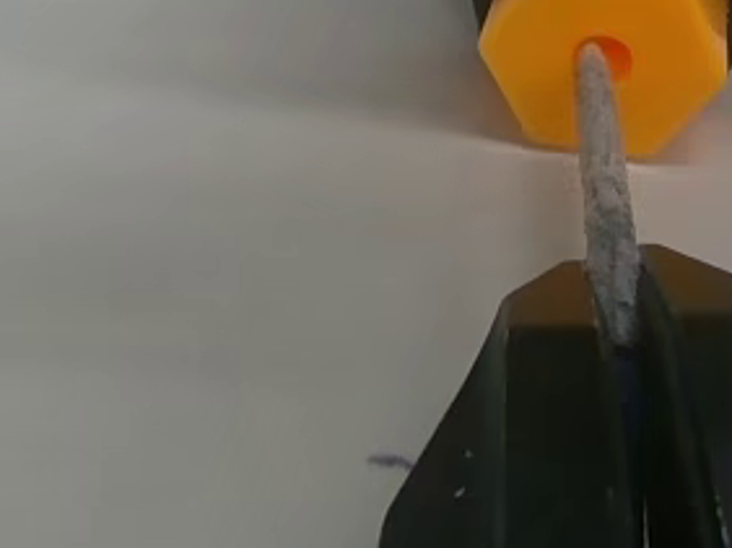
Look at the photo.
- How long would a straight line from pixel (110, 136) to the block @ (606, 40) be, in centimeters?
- 6.7 centimeters.
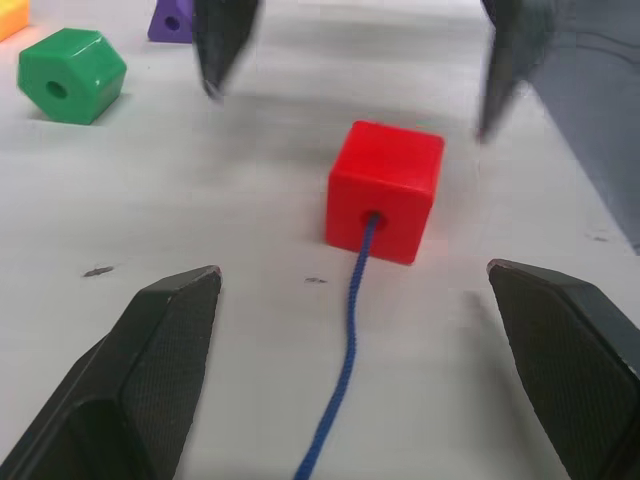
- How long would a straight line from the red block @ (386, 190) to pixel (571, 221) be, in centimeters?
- 8.1 centimeters.
